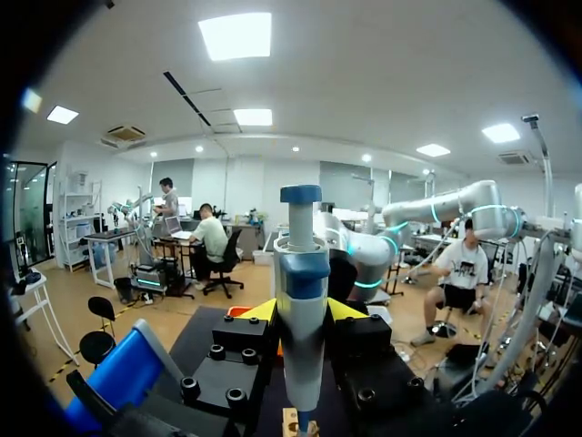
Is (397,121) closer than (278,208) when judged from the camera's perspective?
Yes

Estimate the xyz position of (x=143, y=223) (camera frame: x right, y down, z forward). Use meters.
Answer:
(-2.277, -0.063, 2.119)

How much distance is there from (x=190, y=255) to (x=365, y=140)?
3.884m

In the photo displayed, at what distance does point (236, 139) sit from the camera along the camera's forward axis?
358.6 cm

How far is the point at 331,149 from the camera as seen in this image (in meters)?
4.234

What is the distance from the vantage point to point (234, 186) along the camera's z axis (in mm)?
5064

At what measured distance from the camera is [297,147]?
4.168 metres

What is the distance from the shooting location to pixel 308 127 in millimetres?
3220

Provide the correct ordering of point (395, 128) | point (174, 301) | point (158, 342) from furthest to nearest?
point (395, 128)
point (174, 301)
point (158, 342)

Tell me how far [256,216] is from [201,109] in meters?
2.474

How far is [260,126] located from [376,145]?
253.6 centimetres

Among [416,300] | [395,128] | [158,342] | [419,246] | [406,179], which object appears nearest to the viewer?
[158,342]

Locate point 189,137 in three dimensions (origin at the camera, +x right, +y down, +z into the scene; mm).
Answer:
(-2301, -1869, 3223)

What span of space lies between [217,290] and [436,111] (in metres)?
3.949

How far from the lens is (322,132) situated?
135.76 inches

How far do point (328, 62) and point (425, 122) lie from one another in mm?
1893

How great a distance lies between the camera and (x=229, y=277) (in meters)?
2.703

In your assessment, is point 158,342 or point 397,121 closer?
point 158,342

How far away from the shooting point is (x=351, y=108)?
2.365 meters

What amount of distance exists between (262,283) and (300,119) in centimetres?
273.9

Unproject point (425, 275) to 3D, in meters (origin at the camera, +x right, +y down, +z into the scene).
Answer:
(2.589, 0.987, 3.325)

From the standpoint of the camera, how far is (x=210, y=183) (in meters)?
4.989

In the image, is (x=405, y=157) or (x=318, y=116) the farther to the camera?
(x=405, y=157)
